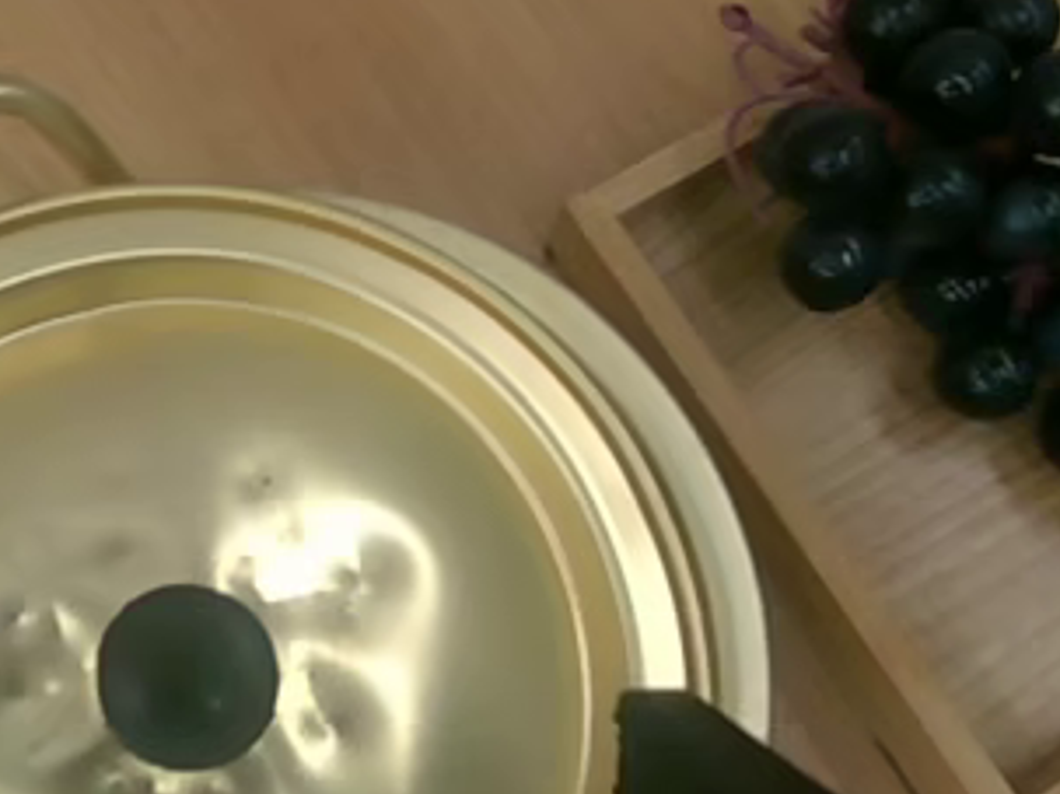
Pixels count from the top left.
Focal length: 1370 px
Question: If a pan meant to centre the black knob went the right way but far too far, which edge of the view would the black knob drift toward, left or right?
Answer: right

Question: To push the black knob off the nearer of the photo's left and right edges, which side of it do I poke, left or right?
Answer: right

